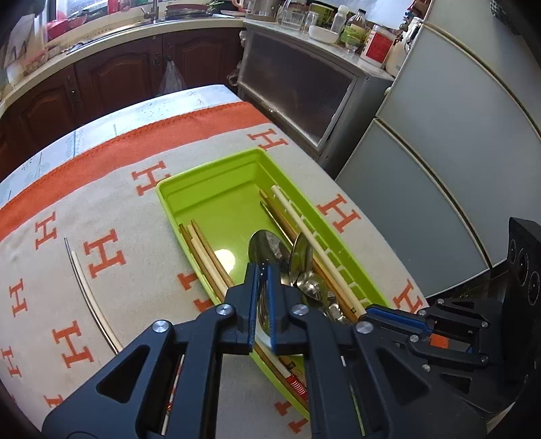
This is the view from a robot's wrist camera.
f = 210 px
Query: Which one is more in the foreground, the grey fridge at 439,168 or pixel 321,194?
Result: pixel 321,194
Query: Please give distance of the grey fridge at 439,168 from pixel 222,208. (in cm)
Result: 52.0 cm
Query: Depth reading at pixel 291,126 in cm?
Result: 71.5 cm
